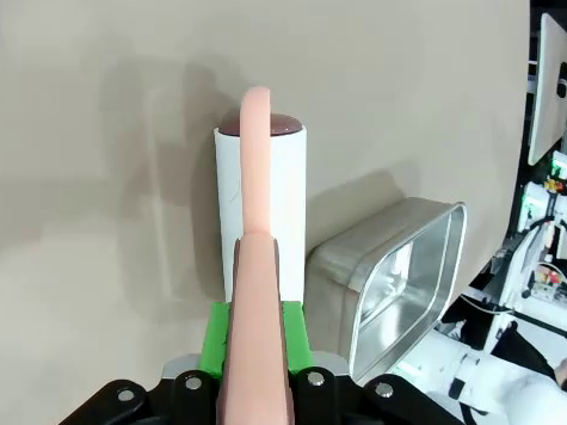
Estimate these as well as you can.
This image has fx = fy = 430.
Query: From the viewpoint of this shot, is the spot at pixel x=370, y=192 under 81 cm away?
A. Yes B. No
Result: A
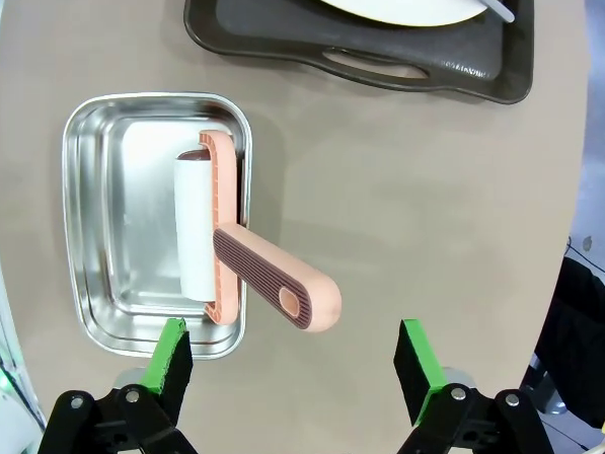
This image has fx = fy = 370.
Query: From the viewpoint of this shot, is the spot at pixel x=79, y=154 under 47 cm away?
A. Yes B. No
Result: A
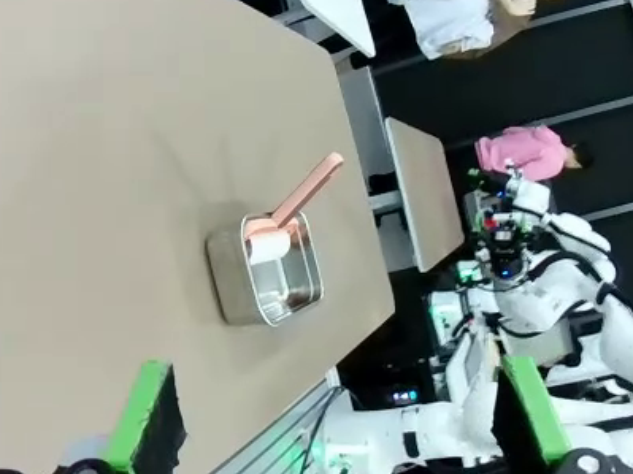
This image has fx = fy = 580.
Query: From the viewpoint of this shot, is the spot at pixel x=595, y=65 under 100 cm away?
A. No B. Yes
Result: A
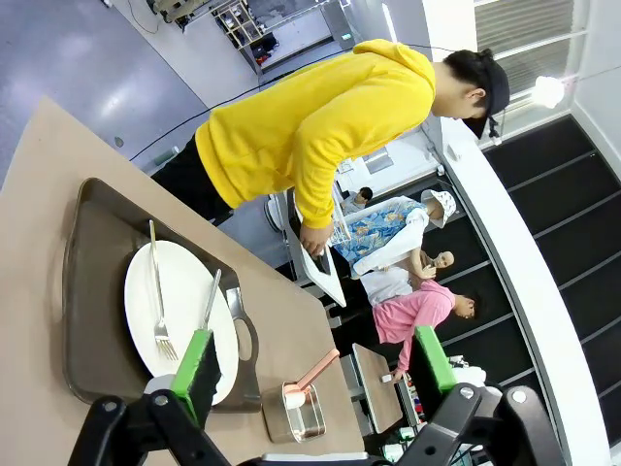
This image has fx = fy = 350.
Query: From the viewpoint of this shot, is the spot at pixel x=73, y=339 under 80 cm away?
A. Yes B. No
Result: A
